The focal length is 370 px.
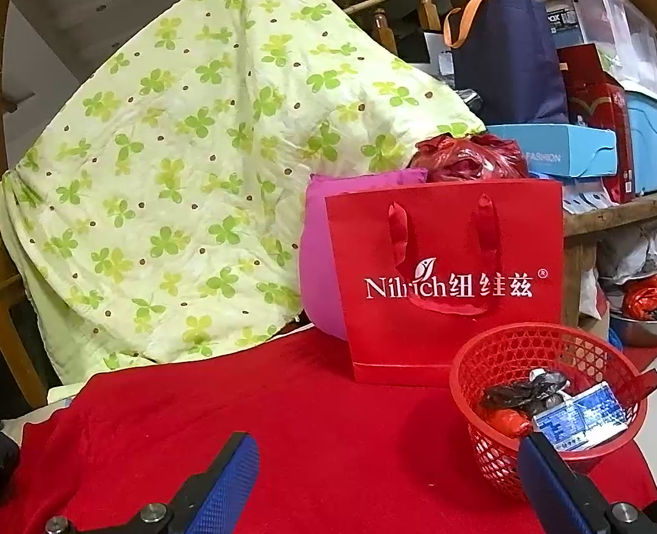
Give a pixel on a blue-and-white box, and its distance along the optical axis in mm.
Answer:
(580, 415), 275 mm

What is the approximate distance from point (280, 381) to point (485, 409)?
17.08 inches

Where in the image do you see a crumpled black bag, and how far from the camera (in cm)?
(523, 391), 36.2 cm

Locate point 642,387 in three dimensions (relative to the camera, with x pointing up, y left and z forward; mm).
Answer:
(-111, -323, 265)

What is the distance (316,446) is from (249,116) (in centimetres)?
92.5

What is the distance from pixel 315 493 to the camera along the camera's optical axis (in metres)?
0.413

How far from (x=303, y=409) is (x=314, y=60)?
86.7 centimetres

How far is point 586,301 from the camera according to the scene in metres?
0.772

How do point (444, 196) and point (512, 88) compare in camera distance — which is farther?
point (512, 88)

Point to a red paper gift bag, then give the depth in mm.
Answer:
[447, 279], 519 mm

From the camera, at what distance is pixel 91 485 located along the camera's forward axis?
0.514m

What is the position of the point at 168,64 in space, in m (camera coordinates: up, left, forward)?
(0.695, 0.550, 1.026)

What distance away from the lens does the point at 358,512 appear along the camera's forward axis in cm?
36.7

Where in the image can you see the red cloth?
[296, 466]

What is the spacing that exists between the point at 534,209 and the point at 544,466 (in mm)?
439

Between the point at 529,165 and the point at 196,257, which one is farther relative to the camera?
the point at 196,257

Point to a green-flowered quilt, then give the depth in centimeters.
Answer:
(194,164), 109.3 centimeters

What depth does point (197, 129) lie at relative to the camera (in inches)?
42.68

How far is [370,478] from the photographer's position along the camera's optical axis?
0.416 metres

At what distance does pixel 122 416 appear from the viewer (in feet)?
2.221

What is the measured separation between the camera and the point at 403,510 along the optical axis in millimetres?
355

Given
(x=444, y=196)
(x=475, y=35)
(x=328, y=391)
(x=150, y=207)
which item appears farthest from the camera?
(x=150, y=207)
